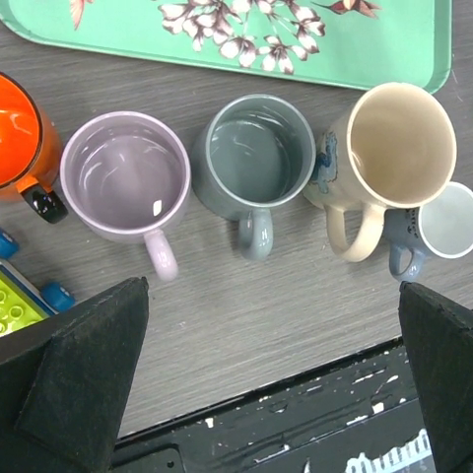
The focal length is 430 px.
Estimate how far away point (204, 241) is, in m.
0.41
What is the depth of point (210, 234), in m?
0.41
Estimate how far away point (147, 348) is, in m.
0.39
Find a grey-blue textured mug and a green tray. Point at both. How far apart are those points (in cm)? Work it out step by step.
Grey-blue textured mug: at (438, 229), depth ≈ 40.8 cm
Green tray: at (351, 43), depth ≈ 45.0 cm
Difference across the image ≈ 21.2 cm
Depth difference = 45.0 - 40.8 = 4.2 cm
Straight-line distance = √(difference across the image² + depth difference²) = √(21.2² + 4.2²) = 21.6 cm
